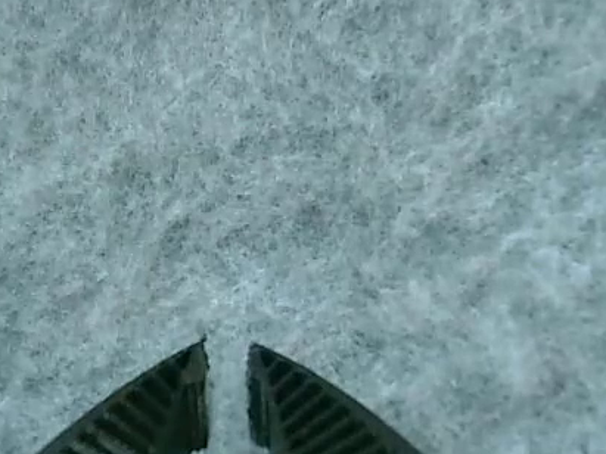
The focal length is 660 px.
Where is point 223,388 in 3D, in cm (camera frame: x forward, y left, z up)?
(13.5, 1.6, -3.3)

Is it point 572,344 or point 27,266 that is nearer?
point 572,344

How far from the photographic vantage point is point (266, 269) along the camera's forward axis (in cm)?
13.6

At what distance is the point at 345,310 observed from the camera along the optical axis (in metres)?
0.132

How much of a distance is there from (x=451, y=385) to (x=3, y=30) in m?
0.126

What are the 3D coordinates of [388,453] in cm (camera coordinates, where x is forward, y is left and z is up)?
(9.5, -1.2, -3.2)

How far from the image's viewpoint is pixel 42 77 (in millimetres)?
149

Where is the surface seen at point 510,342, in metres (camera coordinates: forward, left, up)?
(0.126, -0.038, -0.021)

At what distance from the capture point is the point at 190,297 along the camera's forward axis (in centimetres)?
13.8

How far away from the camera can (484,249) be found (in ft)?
0.422

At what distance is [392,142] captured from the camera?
133mm

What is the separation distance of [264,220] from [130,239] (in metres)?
0.030

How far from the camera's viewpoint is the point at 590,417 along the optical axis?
0.123 metres

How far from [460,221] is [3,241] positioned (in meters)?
0.100

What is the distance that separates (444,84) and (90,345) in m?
0.091

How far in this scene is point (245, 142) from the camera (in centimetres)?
13.9

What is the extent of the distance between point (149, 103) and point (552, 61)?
0.080m

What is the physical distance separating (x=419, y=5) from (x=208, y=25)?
0.043m

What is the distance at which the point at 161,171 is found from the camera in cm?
14.2
